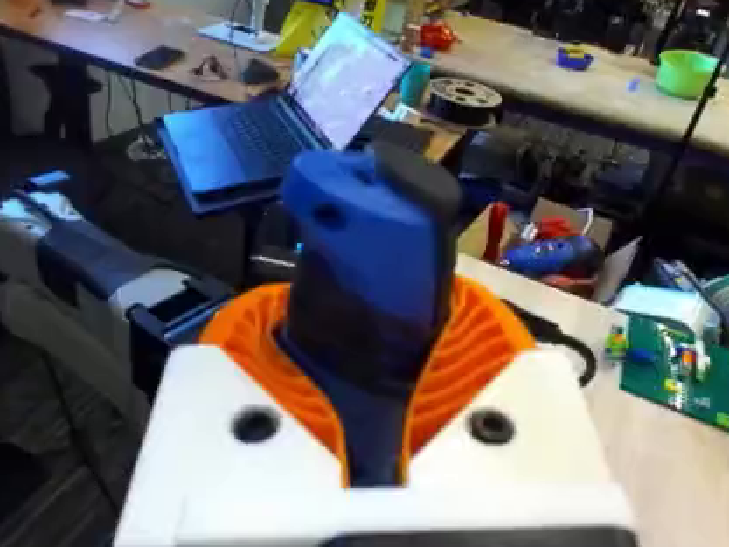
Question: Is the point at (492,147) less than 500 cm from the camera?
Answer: Yes.

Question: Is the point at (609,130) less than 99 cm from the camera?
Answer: No.

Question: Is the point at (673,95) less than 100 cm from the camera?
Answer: No.

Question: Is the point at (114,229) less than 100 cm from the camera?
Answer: No.

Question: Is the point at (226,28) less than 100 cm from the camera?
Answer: No.

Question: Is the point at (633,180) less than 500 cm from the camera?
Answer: Yes.

